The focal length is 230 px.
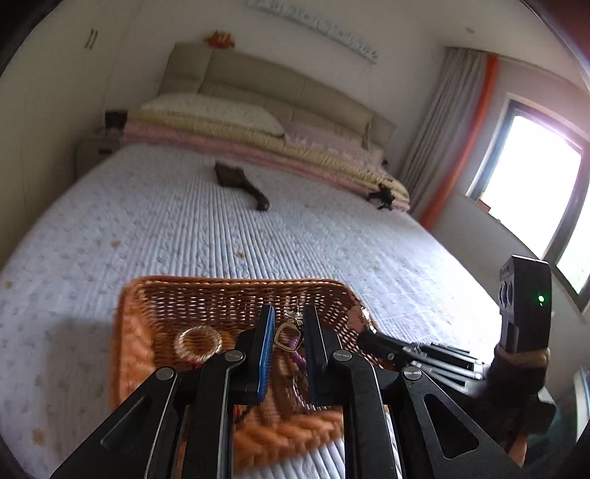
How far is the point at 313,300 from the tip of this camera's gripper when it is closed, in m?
0.181

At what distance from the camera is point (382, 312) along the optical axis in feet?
1.356

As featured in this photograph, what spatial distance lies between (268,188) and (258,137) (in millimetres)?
361

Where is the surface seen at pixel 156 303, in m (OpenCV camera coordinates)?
(-0.143, 0.055, 0.209)

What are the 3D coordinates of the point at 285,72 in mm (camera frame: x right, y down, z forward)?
(-36, -1242, 1217)

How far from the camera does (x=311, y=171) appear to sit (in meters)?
1.097

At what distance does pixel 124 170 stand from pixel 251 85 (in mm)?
1144

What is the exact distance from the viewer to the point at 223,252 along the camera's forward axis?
0.386 meters

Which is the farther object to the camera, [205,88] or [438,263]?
[205,88]

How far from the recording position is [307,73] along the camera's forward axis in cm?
134.5

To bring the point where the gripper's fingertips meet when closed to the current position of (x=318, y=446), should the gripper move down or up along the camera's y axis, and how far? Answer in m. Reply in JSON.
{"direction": "down", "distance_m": 0.120}

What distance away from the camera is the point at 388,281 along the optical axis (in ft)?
1.732

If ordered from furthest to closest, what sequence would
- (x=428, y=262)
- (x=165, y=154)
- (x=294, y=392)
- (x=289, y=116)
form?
(x=289, y=116) → (x=428, y=262) → (x=165, y=154) → (x=294, y=392)

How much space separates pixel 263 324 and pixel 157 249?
30.8cm

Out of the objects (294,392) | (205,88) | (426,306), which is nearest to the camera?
(294,392)

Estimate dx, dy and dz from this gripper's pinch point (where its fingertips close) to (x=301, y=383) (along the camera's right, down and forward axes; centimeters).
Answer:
(1.2, 10.7, 8.6)

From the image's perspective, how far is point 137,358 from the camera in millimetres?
153

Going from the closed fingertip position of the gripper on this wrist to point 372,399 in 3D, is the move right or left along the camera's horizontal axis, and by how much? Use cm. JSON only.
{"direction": "right", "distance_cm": 2.4}

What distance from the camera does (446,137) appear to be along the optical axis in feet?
5.147

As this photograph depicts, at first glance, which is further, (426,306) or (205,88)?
(205,88)

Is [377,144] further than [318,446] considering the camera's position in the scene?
Yes

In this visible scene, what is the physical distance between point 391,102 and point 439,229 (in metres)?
1.260

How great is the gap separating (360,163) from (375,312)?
106.5 cm

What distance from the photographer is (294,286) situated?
0.925ft

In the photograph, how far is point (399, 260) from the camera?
26.57 inches

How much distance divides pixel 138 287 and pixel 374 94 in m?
2.155

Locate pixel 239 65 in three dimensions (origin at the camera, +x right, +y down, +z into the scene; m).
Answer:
(-0.333, -1.228, 1.098)
